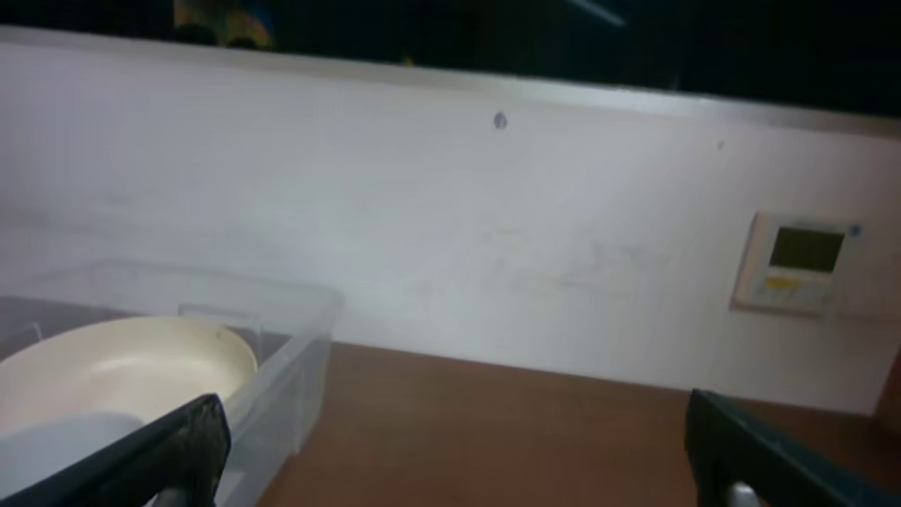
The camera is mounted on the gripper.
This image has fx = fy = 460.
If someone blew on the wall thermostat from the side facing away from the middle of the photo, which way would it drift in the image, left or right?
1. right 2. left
2. left
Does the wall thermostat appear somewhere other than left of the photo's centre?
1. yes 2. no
1. yes
